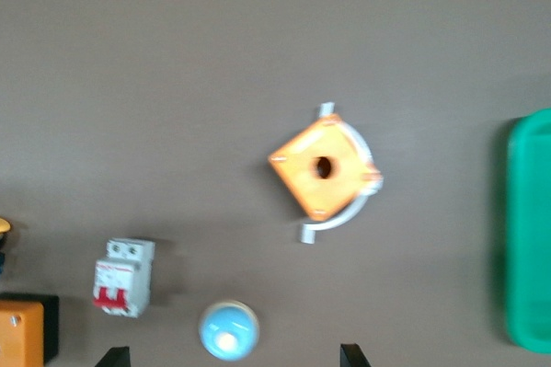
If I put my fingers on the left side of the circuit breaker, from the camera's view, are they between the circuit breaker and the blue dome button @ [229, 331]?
no
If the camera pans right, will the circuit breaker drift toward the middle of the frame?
no
